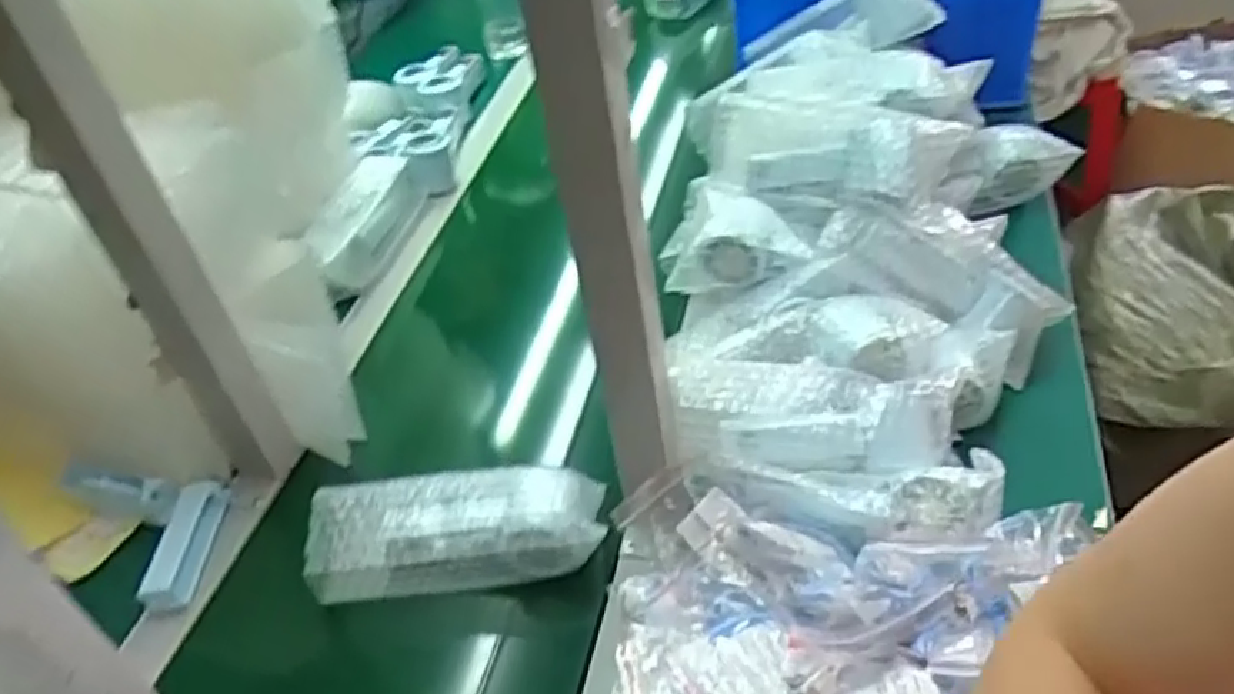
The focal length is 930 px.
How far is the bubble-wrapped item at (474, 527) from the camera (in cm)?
68.4
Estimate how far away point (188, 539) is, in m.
0.721
